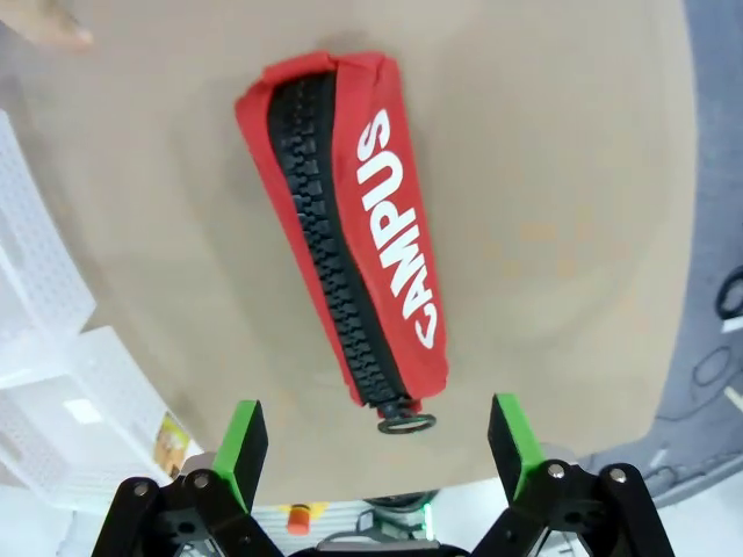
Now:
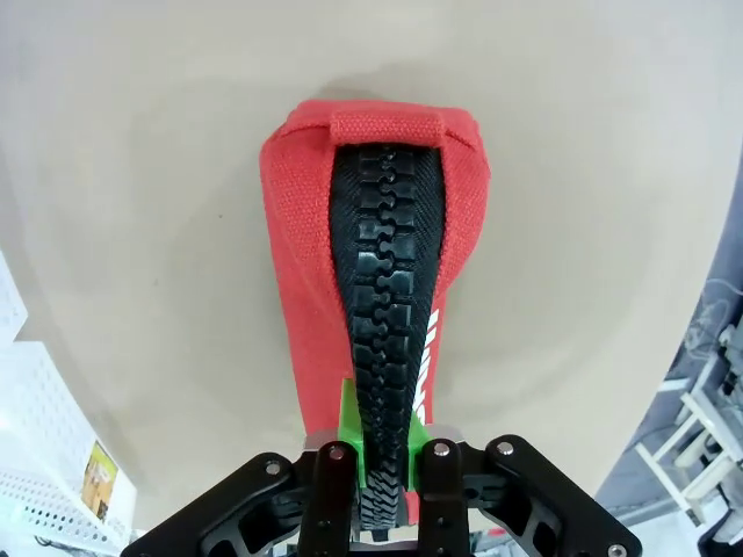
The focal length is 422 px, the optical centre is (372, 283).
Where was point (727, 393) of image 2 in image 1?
out of view
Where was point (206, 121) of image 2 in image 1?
[205, 109]
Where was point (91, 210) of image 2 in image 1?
[133, 200]
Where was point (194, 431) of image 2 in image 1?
[249, 384]
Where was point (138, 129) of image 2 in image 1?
[157, 128]
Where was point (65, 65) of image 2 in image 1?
[92, 94]
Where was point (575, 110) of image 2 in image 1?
[497, 24]
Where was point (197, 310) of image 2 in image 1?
[230, 265]
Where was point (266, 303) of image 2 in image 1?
[283, 247]
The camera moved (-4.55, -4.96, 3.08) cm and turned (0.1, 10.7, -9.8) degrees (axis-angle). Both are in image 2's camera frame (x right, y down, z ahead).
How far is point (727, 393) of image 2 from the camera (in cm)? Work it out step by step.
Match in image 1: out of view, so can't triangulate
Depth ≈ 166.7 cm
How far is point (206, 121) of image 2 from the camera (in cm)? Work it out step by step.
Match in image 1: (205, 109)
Lens distortion: too large to triangulate
Depth ≈ 17.8 cm
